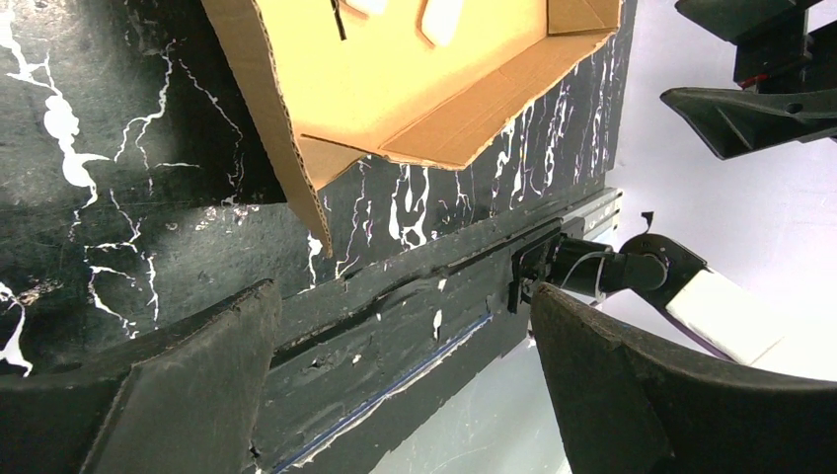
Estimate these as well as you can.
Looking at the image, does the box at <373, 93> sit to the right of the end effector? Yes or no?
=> no
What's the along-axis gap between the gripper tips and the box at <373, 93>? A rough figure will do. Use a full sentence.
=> Depth-wise, along the approach, the box at <373, 93> lies in front of the fingers by 13 centimeters.
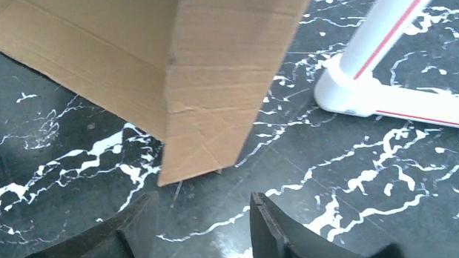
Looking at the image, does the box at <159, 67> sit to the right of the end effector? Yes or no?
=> no
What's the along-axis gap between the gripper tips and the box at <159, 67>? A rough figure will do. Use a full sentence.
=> Depth-wise, along the approach, the box at <159, 67> lies in front of the fingers by 17 centimeters.
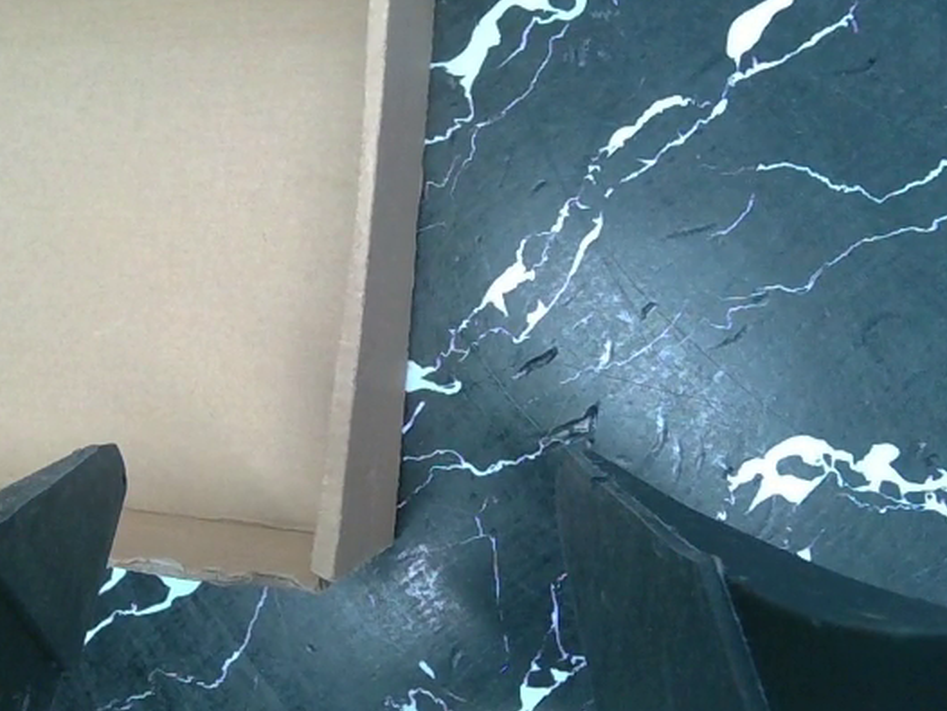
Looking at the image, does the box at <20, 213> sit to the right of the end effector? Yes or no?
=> no
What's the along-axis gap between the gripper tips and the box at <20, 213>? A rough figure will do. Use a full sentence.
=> Depth-wise, along the approach, the box at <20, 213> lies in front of the fingers by 14 centimeters.
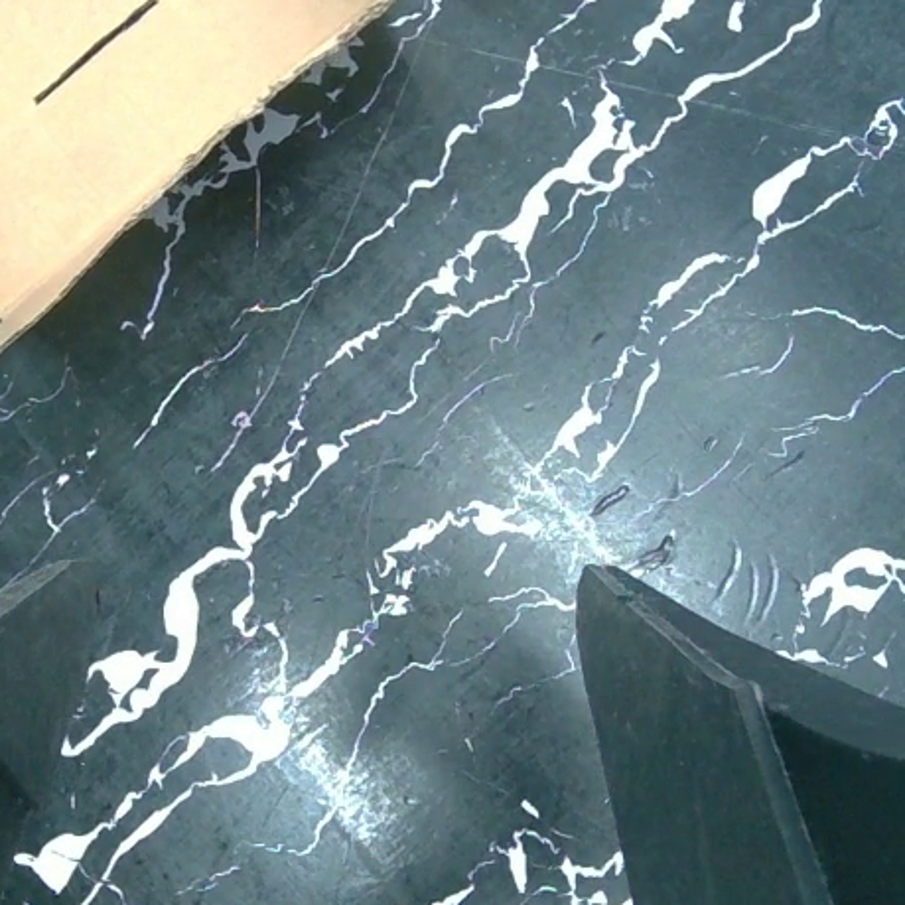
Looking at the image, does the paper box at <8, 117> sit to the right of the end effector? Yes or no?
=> no
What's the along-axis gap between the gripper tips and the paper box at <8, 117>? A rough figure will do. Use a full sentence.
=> Depth-wise, along the approach, the paper box at <8, 117> lies in front of the fingers by 23 centimeters.
